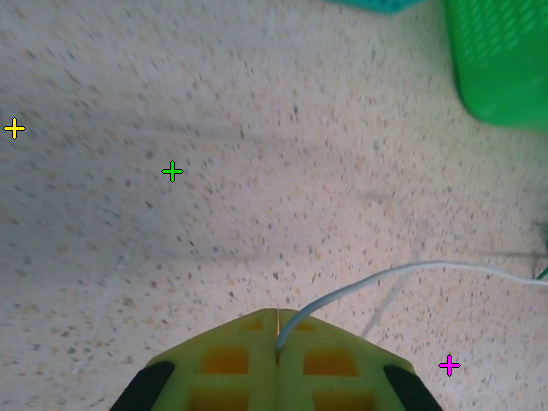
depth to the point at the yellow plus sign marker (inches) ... 6
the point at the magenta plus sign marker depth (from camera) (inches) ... 9
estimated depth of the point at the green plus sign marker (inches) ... 7
